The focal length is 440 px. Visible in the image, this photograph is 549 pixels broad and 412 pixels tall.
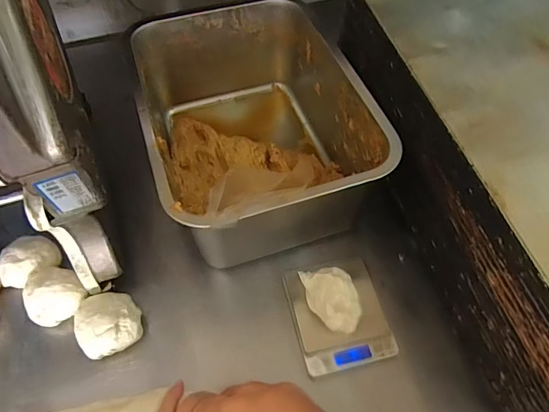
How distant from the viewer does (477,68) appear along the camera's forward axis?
52.9 centimetres

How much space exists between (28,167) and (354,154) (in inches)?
14.80

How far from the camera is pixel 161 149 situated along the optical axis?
1.573 feet

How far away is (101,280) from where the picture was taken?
1.644 feet

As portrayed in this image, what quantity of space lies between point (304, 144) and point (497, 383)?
0.402 meters

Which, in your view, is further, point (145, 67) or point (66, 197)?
point (145, 67)

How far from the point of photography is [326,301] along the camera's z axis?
0.469m

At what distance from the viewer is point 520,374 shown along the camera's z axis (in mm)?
403

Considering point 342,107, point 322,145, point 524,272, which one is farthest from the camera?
point 322,145

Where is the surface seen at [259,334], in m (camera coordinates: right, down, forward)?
(-0.018, 0.154, 0.530)

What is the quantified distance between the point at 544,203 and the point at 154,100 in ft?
1.706

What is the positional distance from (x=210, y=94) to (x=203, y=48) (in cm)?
8.5

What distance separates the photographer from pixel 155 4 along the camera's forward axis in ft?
2.684

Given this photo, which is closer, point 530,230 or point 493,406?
point 530,230

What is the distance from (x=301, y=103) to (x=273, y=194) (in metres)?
0.320

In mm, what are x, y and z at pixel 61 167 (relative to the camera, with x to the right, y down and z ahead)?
(-162, -29, 338)

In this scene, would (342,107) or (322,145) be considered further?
(322,145)

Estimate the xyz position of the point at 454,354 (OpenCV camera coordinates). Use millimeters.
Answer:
(209, 171, 506)

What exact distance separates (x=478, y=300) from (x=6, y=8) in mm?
475

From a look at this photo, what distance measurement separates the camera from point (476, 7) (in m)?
0.594

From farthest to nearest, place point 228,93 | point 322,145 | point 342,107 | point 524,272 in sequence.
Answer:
point 228,93 > point 322,145 > point 342,107 > point 524,272

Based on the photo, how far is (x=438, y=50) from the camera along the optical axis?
0.546m

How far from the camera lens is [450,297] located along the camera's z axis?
0.500 metres
